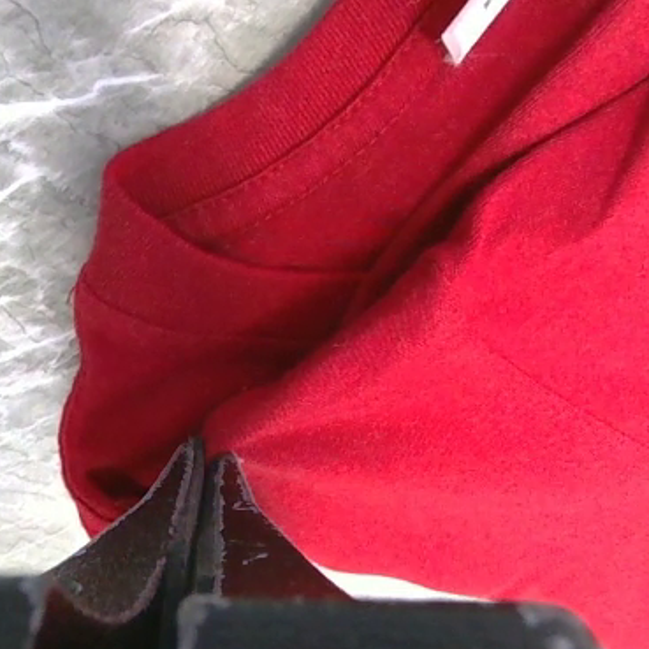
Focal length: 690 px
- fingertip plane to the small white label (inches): 1.7
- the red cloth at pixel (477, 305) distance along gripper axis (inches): 1.3
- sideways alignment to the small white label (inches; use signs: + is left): -1.8
